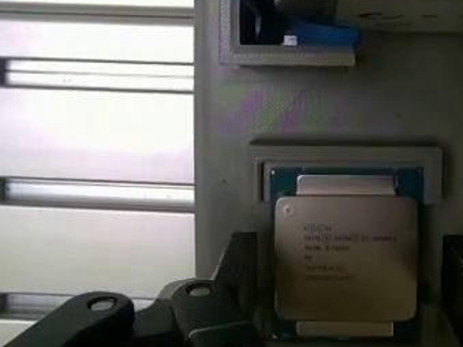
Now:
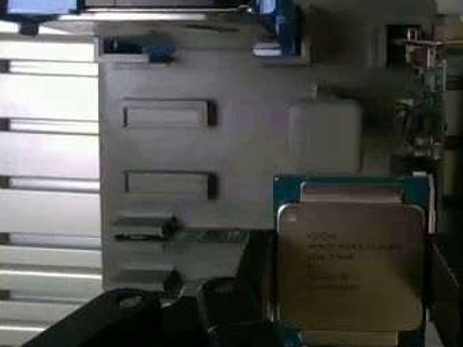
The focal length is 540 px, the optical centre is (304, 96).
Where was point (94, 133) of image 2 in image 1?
[183, 207]
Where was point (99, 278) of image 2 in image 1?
out of view
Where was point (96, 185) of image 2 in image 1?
hidden
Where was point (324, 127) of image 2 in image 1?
out of view
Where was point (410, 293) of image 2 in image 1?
on the gripper
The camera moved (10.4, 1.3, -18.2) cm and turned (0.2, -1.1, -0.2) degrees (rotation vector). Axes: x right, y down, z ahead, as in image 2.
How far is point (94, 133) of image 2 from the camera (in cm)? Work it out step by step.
Match in image 1: (183, 207)
Lens distortion: small
With the camera's turn undone = (183, 207) rotated by (-0.2, 1.1, 0.2) degrees = (193, 208)
Disparity in x = 193 − 94 = 99 px
Pixels from centre = 193 − 304 = -111 px
Depth = (focal length × move right − pixels from centre × move ahead) ÷ disparity = (540 × 10.4 − (-111) × (-18.2)) ÷ 99 = (5616 − 2020.2) ÷ 99 = 3595.8 ÷ 99 = 36.3 cm
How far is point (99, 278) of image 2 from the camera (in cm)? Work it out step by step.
Match in image 1: out of view, so can't triangulate
Estimated depth ≈ 36.4 cm
